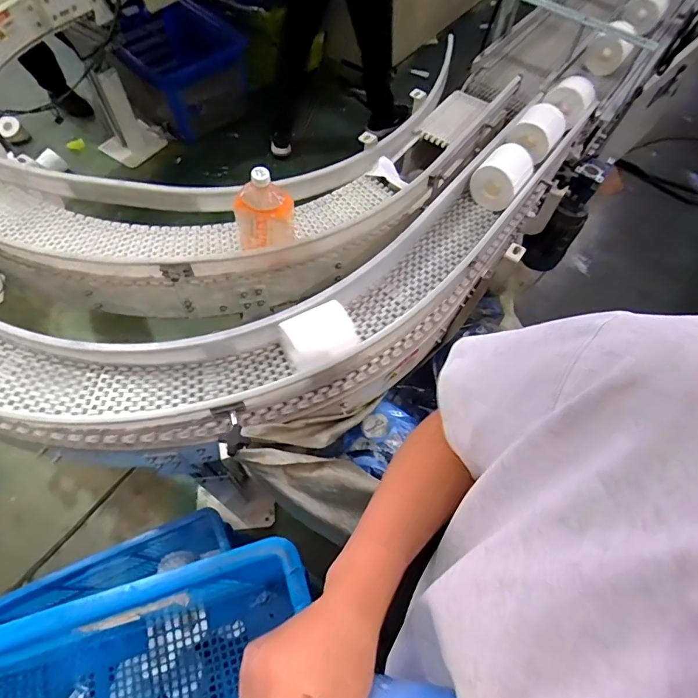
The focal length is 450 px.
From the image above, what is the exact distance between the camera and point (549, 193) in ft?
3.406

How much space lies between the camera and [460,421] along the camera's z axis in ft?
1.259

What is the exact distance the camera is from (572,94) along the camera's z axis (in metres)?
1.126

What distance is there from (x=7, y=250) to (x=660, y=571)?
111.2 cm

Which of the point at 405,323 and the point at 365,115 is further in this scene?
the point at 365,115

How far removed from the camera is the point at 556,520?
9.53 inches

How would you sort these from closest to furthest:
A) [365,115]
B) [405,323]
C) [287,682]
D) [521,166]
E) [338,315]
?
[287,682] → [338,315] → [405,323] → [521,166] → [365,115]

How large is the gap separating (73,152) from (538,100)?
205.2 centimetres

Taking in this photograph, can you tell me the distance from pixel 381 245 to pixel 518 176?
335 mm

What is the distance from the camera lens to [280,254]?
89.3 centimetres

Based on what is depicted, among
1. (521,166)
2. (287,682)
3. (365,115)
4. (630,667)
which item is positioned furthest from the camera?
(365,115)

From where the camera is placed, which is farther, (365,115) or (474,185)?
(365,115)

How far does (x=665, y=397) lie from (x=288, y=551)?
1.281 feet

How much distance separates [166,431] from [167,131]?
6.794 ft

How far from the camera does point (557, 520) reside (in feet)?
0.792

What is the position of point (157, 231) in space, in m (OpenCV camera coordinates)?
(-0.411, -0.250, 0.956)

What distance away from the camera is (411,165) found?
4.011 ft

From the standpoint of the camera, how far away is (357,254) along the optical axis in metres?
1.002

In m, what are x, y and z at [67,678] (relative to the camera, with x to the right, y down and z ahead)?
(-0.511, 0.599, 0.812)

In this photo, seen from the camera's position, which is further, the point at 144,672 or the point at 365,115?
the point at 365,115

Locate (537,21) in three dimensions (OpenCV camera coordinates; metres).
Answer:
(0.534, -0.929, 1.266)

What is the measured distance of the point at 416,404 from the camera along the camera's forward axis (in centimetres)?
111.1

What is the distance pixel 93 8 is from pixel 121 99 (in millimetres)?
507
